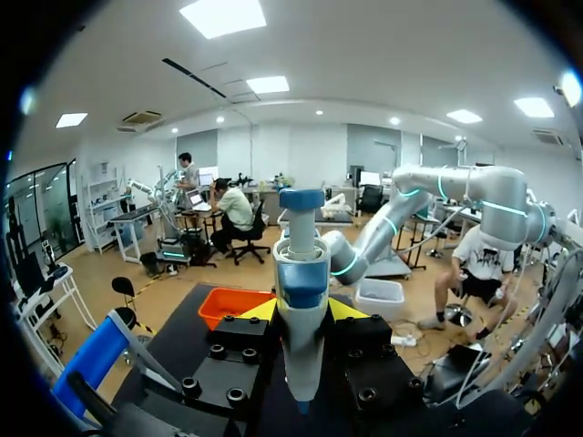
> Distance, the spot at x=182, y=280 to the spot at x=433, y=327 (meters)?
2.77m
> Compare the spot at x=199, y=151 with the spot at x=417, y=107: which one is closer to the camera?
the spot at x=417, y=107
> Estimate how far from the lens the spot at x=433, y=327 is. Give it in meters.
1.27m
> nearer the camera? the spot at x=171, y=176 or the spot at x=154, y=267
the spot at x=154, y=267
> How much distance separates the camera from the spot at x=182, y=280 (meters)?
2.02m
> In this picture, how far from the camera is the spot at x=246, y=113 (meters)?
3.70m
